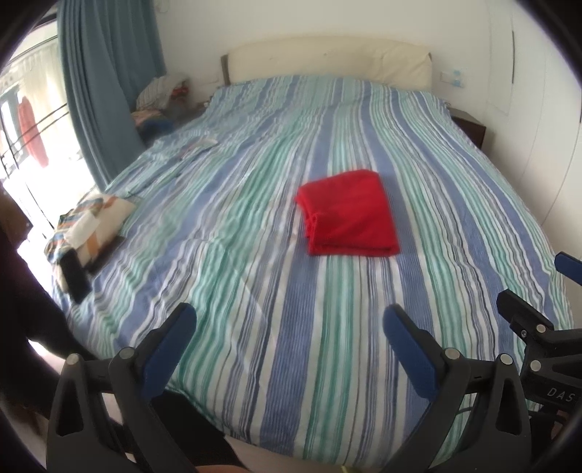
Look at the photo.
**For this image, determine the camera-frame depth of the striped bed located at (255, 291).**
roughly 37.3 centimeters

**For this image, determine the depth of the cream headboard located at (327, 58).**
roughly 122.7 centimeters

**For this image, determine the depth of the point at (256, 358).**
roughly 29.1 centimeters

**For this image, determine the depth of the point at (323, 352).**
roughly 29.1 centimeters

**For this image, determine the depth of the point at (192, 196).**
roughly 61.0 centimeters

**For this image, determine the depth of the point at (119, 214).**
roughly 57.3 centimeters

